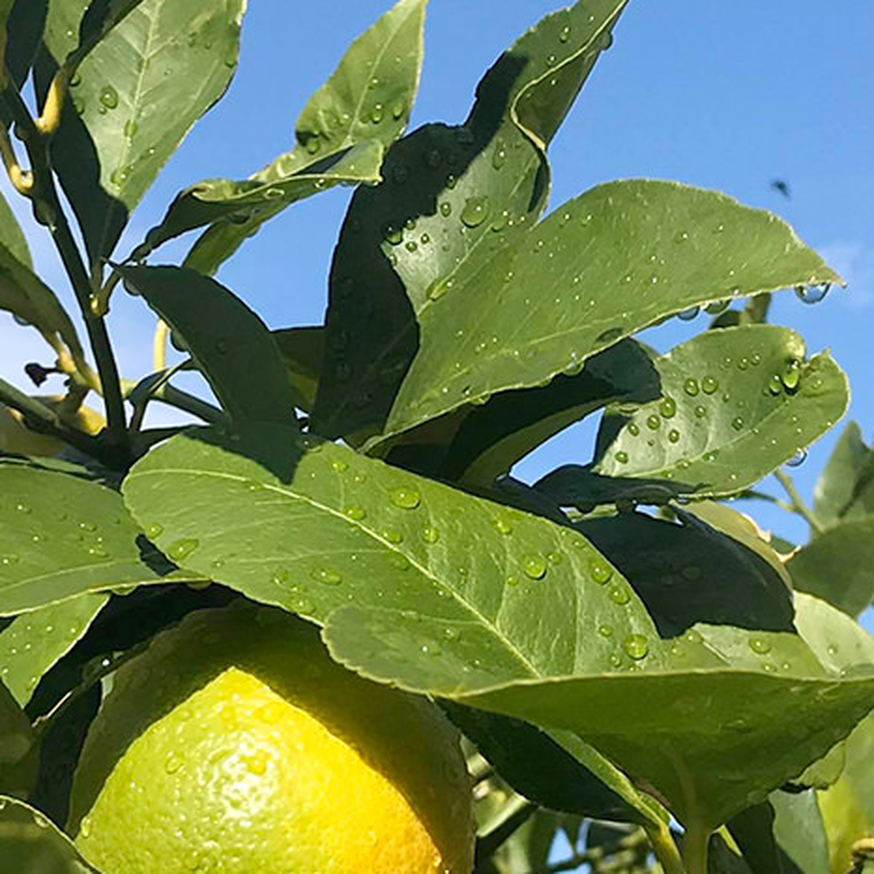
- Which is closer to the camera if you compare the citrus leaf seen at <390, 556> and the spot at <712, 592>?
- the citrus leaf seen at <390, 556>
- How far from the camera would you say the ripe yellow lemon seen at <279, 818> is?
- 17 in
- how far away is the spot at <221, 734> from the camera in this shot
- 17 in
